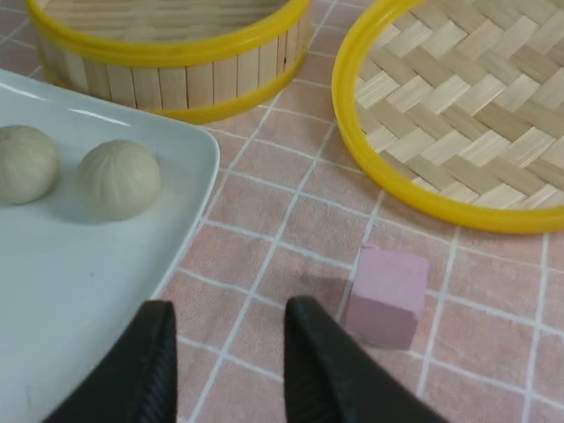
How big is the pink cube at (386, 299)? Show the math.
Actual size ≈ 4.9 cm
Edges: (376, 343), (398, 251)
Size in the image = √((398 − 376)² + (343 − 251)²) = 95 px
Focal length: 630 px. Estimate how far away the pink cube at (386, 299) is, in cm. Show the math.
Distance from the camera = focal length × actual size / size in the image = 630 × 4.9 / 95 = 32.5 cm
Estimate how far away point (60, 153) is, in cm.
43.6
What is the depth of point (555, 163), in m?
0.384
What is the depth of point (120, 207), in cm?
37.8
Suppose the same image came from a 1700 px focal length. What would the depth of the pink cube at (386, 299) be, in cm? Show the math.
Distance from the camera = focal length × actual size / size in the image = 1700 × 4.9 / 95 = 87.7 cm
